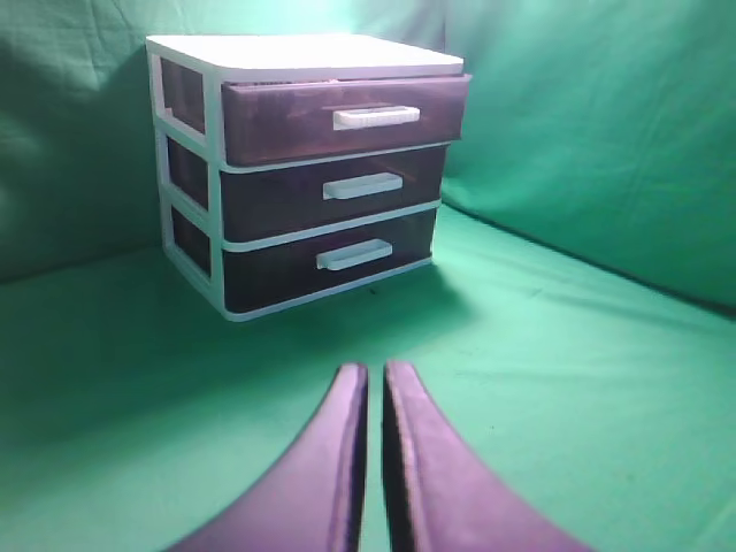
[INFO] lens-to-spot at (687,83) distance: 71.5 centimetres
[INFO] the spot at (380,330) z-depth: 68.3 centimetres
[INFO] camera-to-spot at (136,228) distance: 79.0 centimetres
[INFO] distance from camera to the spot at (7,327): 62.2 centimetres
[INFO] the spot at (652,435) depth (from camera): 55.9 centimetres
